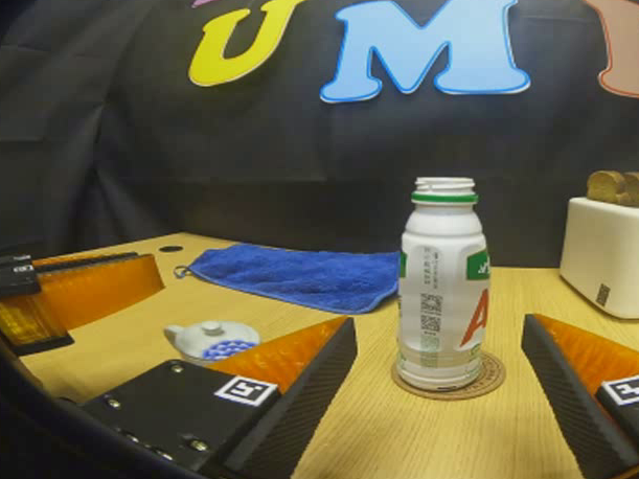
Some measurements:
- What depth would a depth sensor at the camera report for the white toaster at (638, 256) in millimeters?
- 227 mm
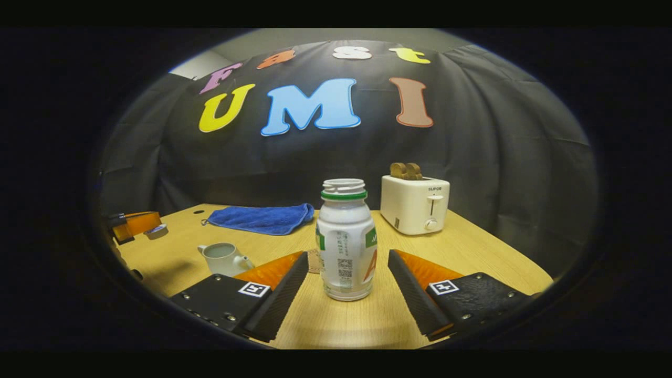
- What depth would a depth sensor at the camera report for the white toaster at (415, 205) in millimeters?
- 344 mm
